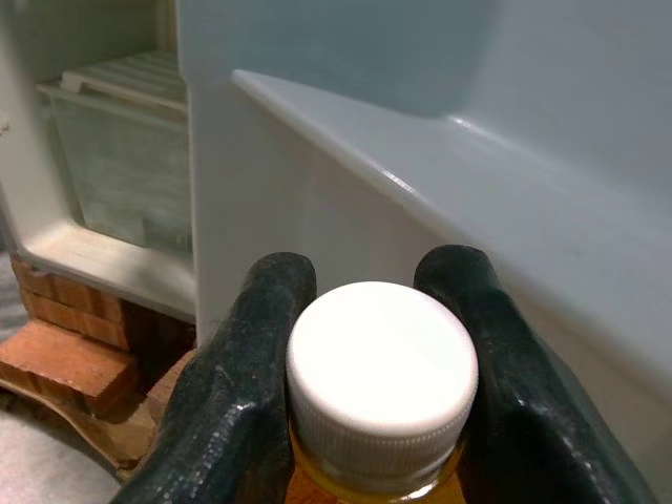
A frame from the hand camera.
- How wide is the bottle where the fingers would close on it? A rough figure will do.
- Roughly 0.03 m.
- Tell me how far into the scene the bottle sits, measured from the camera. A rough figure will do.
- Approximately 0.06 m.
